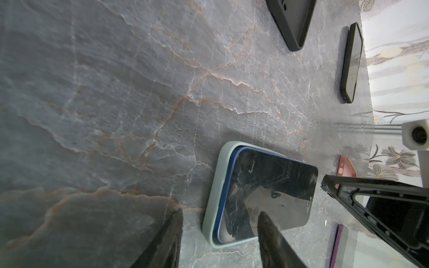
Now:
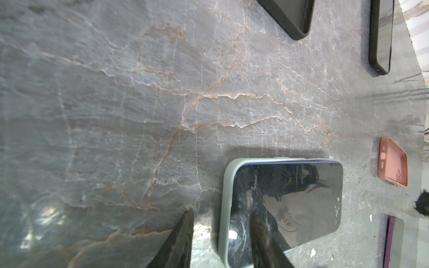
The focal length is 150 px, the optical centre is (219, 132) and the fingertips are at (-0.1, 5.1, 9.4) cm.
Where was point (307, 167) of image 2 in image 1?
[294, 164]
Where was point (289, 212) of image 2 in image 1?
[273, 200]
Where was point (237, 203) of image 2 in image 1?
[235, 182]
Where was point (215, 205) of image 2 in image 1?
[205, 181]
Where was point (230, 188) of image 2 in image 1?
[224, 167]
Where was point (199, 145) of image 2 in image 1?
[200, 119]
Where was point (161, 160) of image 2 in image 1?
[163, 124]
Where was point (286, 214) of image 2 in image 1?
[271, 201]
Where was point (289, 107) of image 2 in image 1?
[278, 108]
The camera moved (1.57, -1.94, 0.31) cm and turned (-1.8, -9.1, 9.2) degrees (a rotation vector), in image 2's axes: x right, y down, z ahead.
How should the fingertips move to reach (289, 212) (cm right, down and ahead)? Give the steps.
Same point in image 1: (273, 200)
Lens distortion: small
Corrected for the turn = (273, 200) rotated by (1.8, 9.1, -9.2) degrees = (312, 188)
Parallax in y = 188 - 212 = -24 px
Pixels from centre = 188 - 132 = 56 px
Depth = (focal length * move down - pixels from centre * move ahead) / parallax = (150 * (-1.94) - 56 * 0.31) / (-24) = (-291 - 17.36) / (-24) = -308.36 / (-24) = 12.8 cm
Right of the camera ~ 6.0 cm
Down from the camera ~ 6.4 cm
From the fingertips = (right, down, depth) - fingertips = (6.0, 6.4, 12.8) - (-0.1, 5.1, 9.4) = (6.1, 1.3, 3.4) cm
Between the fingers? no
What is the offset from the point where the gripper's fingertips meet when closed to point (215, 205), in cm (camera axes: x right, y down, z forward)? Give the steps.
Same point in image 1: (205, 181)
Lens distortion: small
Corrected for the turn = (205, 181) rotated by (1.8, 9.1, -9.2) degrees = (236, 176)
Parallax in y = 176 - 205 = -29 px
Pixels from centre = 176 - 132 = 44 px
Depth = (focal length * move down - pixels from centre * move ahead) / parallax = (150 * (-1.94) - 44 * 0.31) / (-29) = (-291 - 13.64) / (-29) = -304.64 / (-29) = 10.5 cm
Right of the camera ~ -0.3 cm
Down from the camera ~ 4.8 cm
From the fingertips = (right, down, depth) - fingertips = (-0.3, 4.8, 10.5) - (-0.1, 5.1, 9.4) = (-0.2, -0.3, 1.1) cm
Between the fingers? maybe
